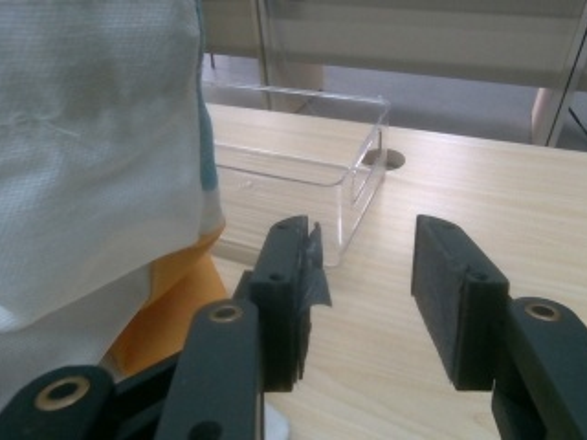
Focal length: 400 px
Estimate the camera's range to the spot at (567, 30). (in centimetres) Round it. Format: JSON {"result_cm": 119}
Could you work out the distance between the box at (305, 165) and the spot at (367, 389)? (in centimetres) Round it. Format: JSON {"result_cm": 26}
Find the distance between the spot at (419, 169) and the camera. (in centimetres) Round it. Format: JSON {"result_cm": 42}
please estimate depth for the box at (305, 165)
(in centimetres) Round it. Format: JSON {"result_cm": 44}
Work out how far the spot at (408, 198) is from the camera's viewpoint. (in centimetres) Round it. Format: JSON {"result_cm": 38}
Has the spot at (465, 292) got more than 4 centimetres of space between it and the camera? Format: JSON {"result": true}
